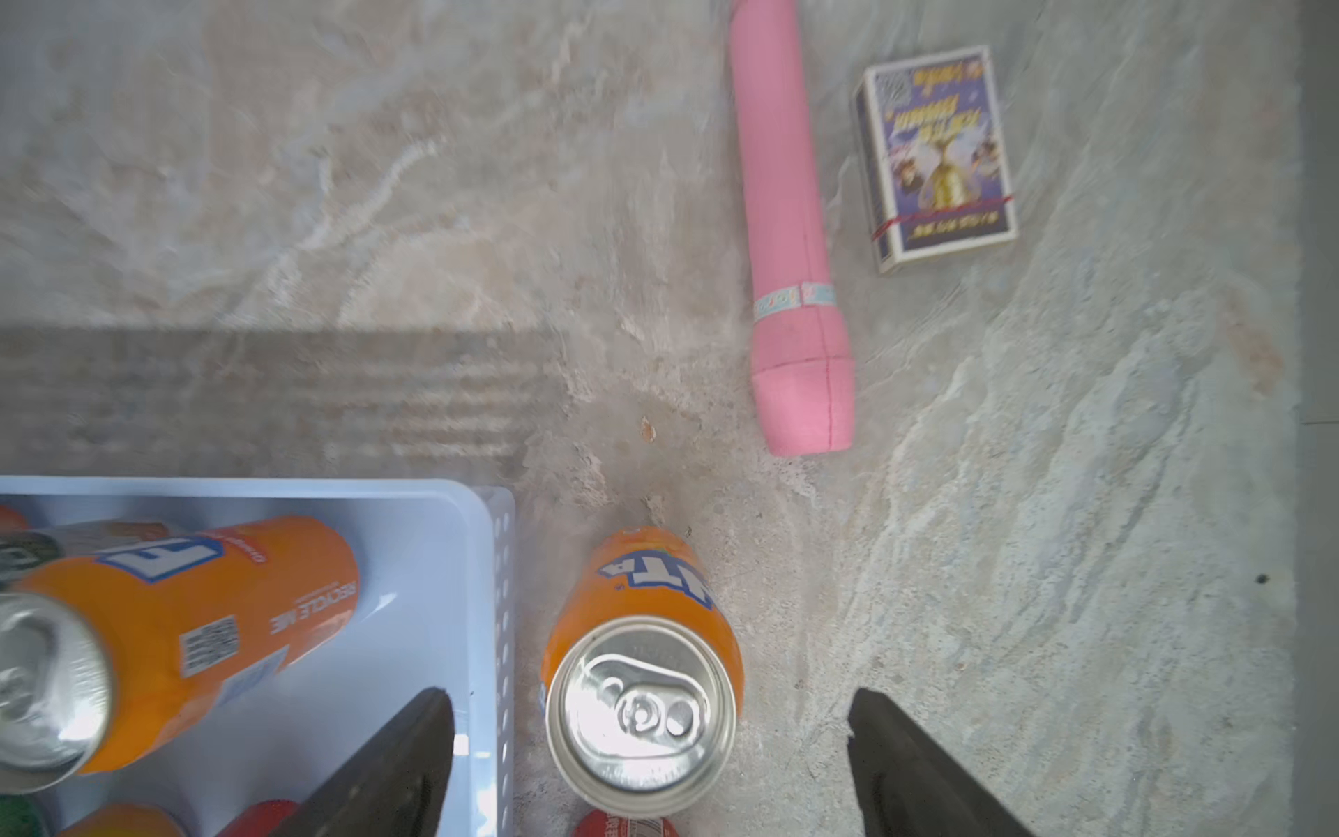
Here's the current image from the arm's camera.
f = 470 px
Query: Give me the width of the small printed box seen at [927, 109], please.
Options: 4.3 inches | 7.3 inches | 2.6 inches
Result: 2.6 inches
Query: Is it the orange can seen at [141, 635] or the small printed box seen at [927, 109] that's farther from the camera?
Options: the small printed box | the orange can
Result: the small printed box
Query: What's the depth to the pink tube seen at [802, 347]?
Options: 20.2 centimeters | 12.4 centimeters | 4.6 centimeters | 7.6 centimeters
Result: 20.2 centimeters
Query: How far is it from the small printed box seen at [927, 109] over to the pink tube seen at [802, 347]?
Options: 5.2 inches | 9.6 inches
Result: 5.2 inches
